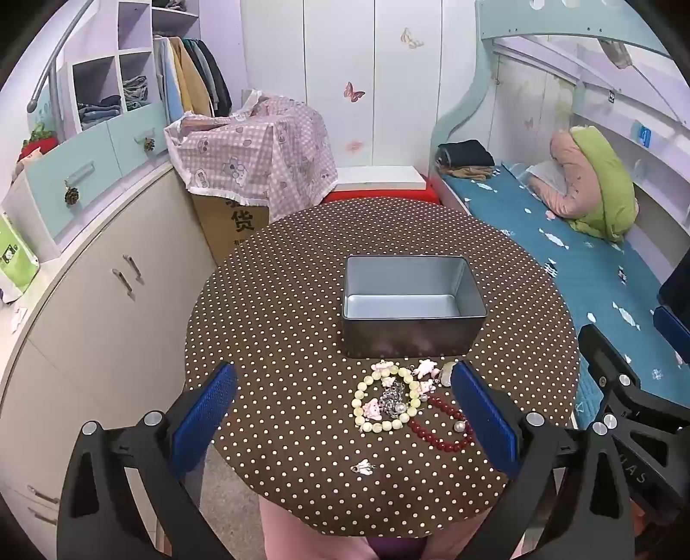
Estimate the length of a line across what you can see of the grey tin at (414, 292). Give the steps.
True size ~ 11.9 cm
Edge pixels: (414, 255), (414, 357)
Size in pixels = 357 - 255 = 102 px
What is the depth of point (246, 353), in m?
0.30
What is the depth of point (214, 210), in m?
1.03
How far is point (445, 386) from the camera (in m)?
0.26
